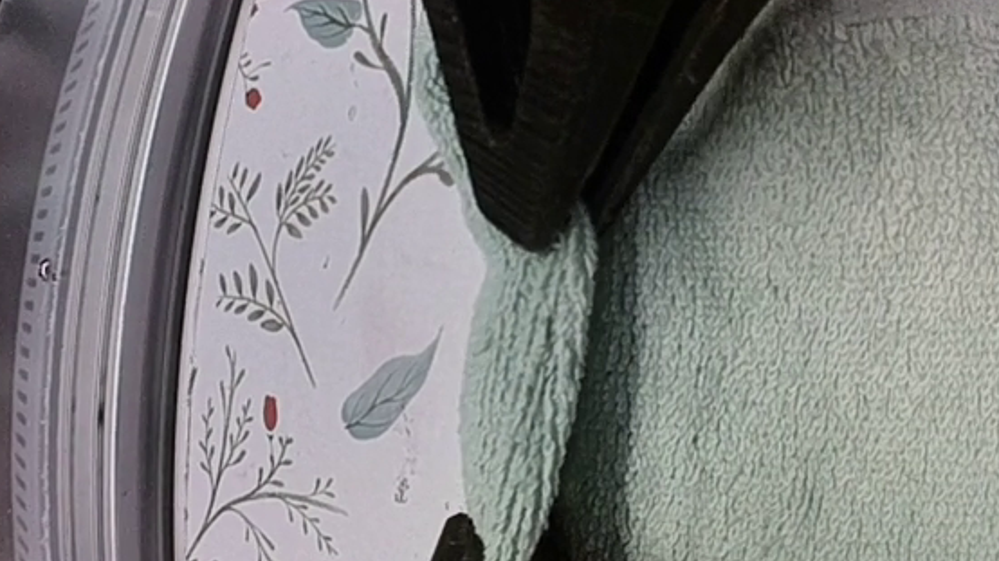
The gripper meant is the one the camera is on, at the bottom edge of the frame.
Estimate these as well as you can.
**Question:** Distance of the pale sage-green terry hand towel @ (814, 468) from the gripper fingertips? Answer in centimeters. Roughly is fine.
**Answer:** 5 cm away.

